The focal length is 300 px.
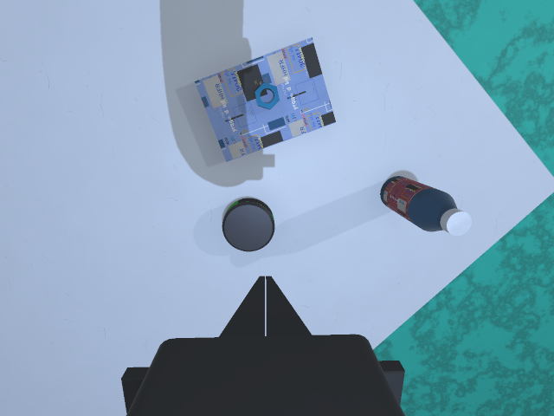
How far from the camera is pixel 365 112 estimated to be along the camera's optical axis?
0.474 m

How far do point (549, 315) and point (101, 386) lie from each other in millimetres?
1816

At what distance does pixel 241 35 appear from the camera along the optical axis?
43.6 cm

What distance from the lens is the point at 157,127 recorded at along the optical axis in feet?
1.526

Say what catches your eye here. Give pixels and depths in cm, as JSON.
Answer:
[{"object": "can", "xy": [248, 224], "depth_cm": 47.8}, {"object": "book", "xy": [259, 123], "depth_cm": 45.1}, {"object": "nut", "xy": [268, 87], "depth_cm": 42.2}, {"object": "bottle", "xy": [424, 206], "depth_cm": 38.5}]

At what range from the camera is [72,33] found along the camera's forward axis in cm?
42.5

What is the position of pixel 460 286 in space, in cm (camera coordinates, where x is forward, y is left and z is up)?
(133.2, -82.1, -35.0)

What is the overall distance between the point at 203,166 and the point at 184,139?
51 mm

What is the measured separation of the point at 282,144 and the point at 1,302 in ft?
1.871

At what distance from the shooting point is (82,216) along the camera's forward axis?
0.496 m

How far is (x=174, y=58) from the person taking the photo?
44.0cm

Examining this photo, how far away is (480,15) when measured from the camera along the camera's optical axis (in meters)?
1.044

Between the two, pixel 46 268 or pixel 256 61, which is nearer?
pixel 256 61

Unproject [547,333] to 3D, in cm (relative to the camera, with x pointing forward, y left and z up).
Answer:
(142.5, -129.1, -59.7)

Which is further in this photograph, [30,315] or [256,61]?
[30,315]

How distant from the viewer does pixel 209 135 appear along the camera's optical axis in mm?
472

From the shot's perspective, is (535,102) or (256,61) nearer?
(256,61)

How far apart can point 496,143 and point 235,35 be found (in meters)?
0.455
